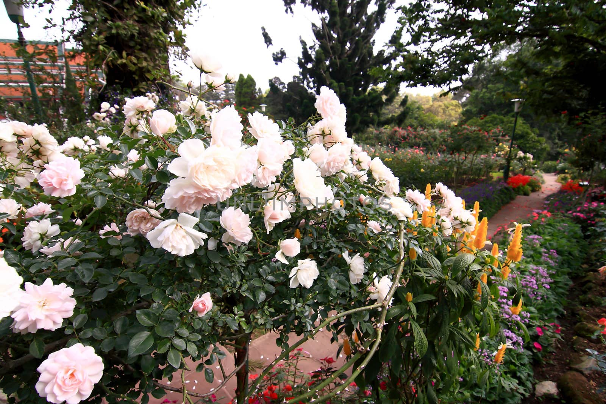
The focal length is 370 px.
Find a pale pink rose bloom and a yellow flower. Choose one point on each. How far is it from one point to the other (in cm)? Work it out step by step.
Pale pink rose bloom: at (191, 195), depth ~ 46.4 cm
Yellow flower: at (516, 245), depth ~ 89.4 cm
Difference in the image plane ~ 67.1 cm
Depth difference = 89.4 - 46.4 = 43.0 cm
Straight-line distance = sqrt(difference in the image plane**2 + depth difference**2) = sqrt(67.1**2 + 43.0**2) = 79.7 cm
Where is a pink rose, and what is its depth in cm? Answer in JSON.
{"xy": [43, 307], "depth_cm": 45.5}
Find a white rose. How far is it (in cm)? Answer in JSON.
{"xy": [177, 236], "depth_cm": 47.1}
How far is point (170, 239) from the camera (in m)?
0.466
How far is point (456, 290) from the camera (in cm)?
68.1
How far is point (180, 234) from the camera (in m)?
0.473
